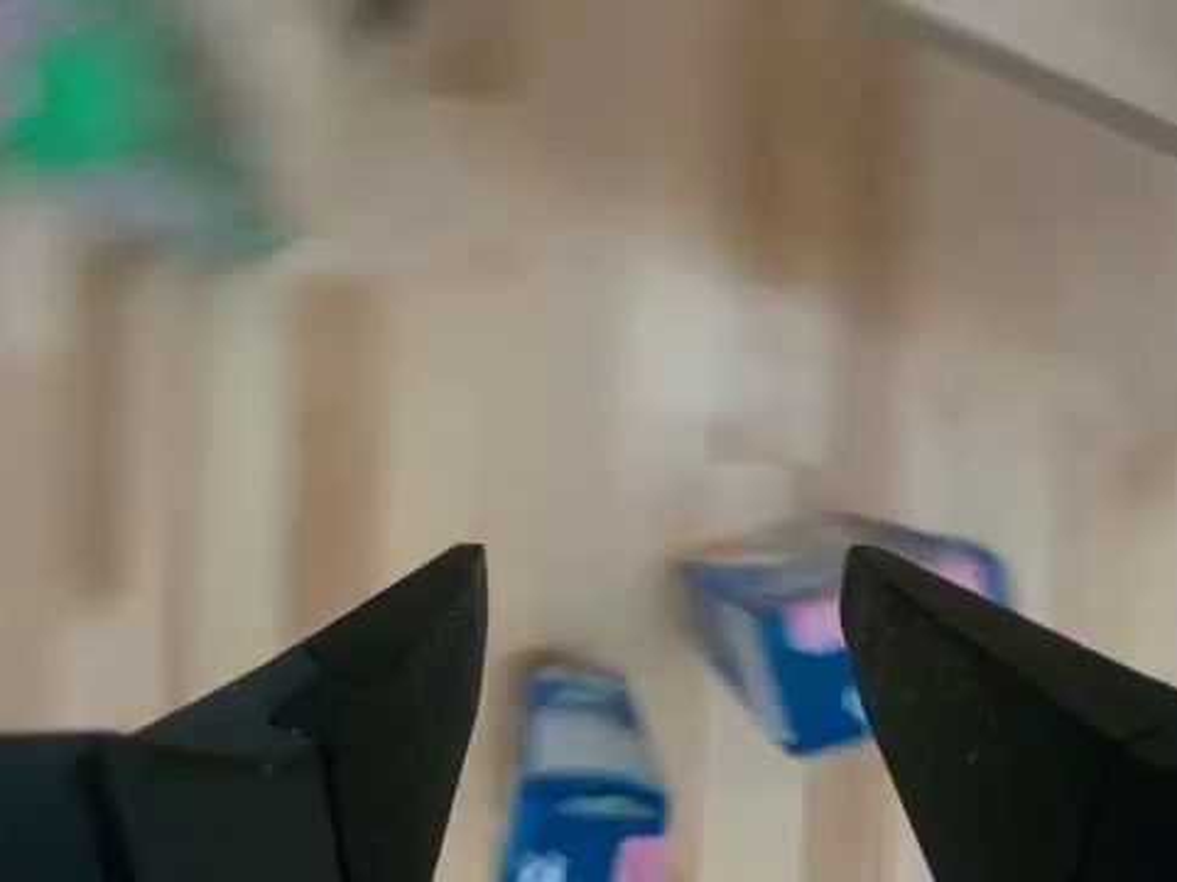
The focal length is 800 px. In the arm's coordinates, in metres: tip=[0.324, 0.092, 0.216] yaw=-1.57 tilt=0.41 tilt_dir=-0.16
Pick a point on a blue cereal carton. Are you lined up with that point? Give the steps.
Blue cereal carton: at (589, 817)
Spot straight below the gripper: (580, 516)
Gap right in the image ≈ -0.003 m
Gap up in the image ≈ -0.076 m
Image right, in the arm's axes = (cos(yaw), sin(yaw)) = (cos(-1.57), sin(-1.57)) = (0.001, -1.000)
Image up, in the arm's axes = (-sin(yaw), cos(yaw)) = (1.000, 0.001)
Move = gap right * image right + gap up * image up = -0.003 * (0.001, -1.000) + (-0.076) * (1.000, 0.001) = (-0.076, 0.003) m
New position = tip + move = (0.324, 0.092) + (-0.076, 0.003) = (0.248, 0.095) m
Distance to move = sqrt((-0.076)^2 + 0.003^2) = 0.076 m
Lined up (within 0.02 m)? 0.076 >= 0.02, so no
